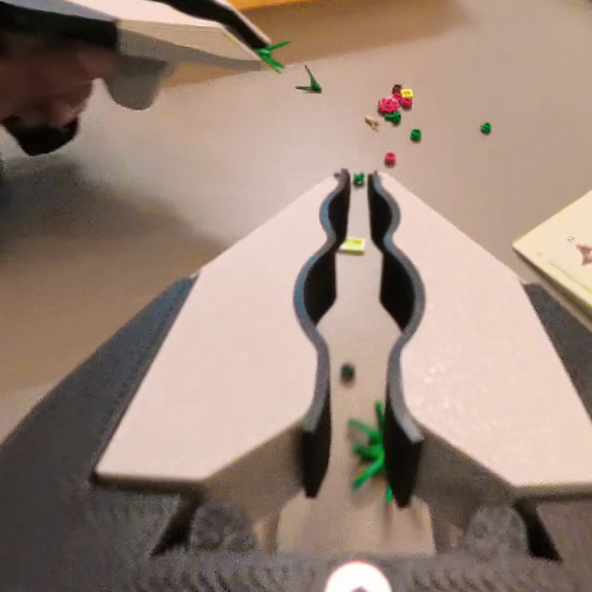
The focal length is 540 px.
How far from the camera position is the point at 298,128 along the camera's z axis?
1.153ft

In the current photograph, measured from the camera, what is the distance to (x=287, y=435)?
0.072 metres

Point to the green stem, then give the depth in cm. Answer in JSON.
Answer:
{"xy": [268, 58], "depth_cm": 25.1}

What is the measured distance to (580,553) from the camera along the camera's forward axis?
5.8 centimetres

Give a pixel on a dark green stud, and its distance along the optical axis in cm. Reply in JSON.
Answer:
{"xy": [347, 372], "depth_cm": 25.5}

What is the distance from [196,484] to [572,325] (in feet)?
0.194

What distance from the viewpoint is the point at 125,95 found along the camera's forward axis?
0.885ft

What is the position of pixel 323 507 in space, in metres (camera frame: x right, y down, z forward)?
(0.014, 0.082, 0.231)

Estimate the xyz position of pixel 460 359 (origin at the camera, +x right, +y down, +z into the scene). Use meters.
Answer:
(0.025, 0.009, 0.079)

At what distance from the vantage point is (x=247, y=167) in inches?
13.10

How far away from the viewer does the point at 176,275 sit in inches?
11.50

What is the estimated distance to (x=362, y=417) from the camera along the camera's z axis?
9.83 inches

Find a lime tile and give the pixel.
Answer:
(353, 245)

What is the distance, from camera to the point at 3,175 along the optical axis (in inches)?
13.14

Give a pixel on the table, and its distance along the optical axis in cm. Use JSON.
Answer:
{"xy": [555, 82], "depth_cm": 37.5}
